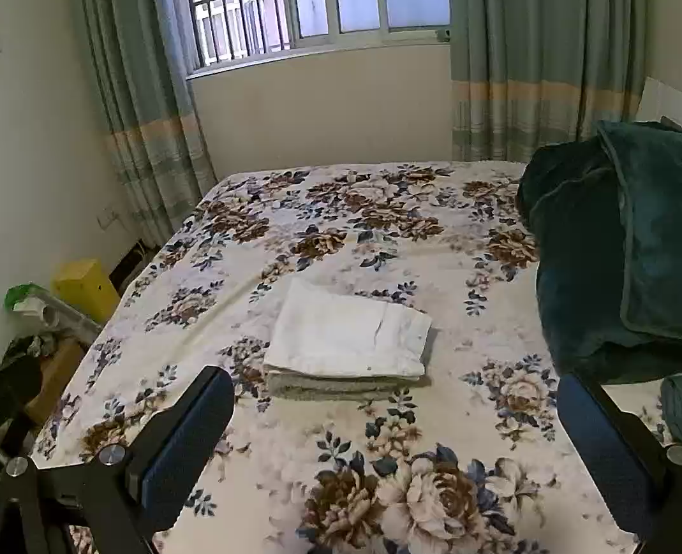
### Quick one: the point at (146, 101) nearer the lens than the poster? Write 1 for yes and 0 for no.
Not in view.

### At what distance from the camera does the point at (371, 54) appear? (Unit: m) A rough figure will do. Digits only.
1.5

### closer to camera: the point at (566, 114) or the dark green blanket?
dark green blanket

### Based on this photo, what's the distance between the point at (450, 132) and the point at (419, 398)? (Unit: m) A rough figure will do. Digits only.
1.3

